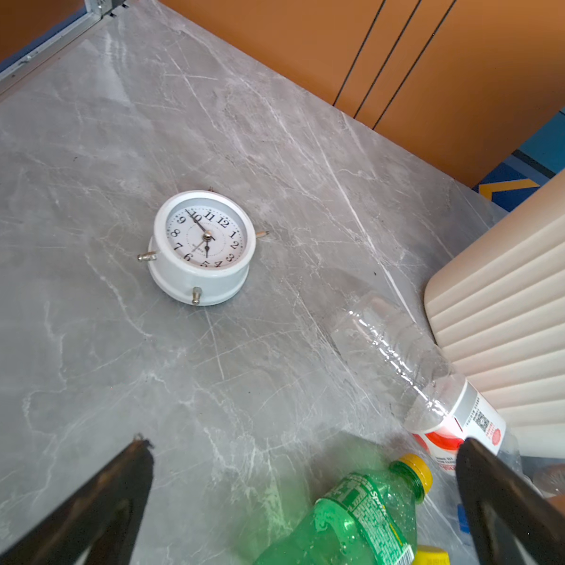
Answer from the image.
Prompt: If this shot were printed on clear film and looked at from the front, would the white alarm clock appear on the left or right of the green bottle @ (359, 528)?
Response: left

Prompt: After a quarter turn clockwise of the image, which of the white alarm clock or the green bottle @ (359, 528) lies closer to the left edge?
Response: the green bottle

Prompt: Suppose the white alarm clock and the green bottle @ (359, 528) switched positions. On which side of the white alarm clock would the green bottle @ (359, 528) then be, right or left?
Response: left

